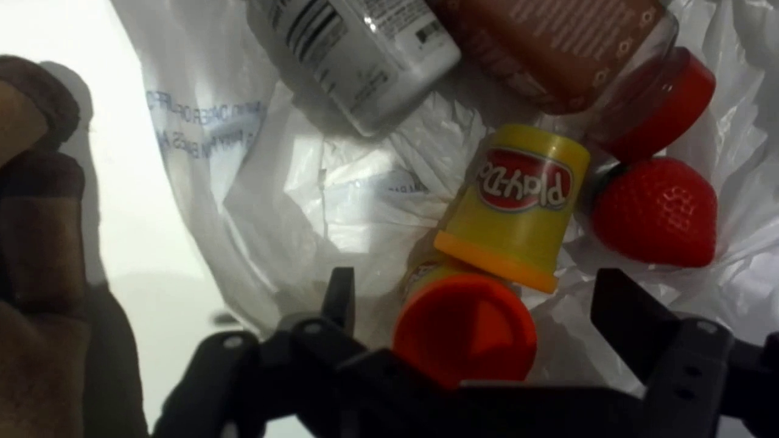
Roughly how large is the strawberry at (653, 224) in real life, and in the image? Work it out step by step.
Physical size ≈ 4.2 cm
Edge pixels: (649, 263), (661, 158)
Size in pixels = √((661 − 649)² + (263 − 158)²) = 106 px
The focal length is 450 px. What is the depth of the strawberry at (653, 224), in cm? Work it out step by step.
Depth = focal length × physical size / size in pixels = 450 × 4.2 / 106 = 17.8 cm
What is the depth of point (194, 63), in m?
0.15
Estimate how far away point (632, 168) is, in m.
0.18
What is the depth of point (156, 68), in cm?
14.4
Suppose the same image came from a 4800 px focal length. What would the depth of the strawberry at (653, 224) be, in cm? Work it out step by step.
Depth = focal length × physical size / size in pixels = 4800 × 4.2 / 106 = 190.2 cm
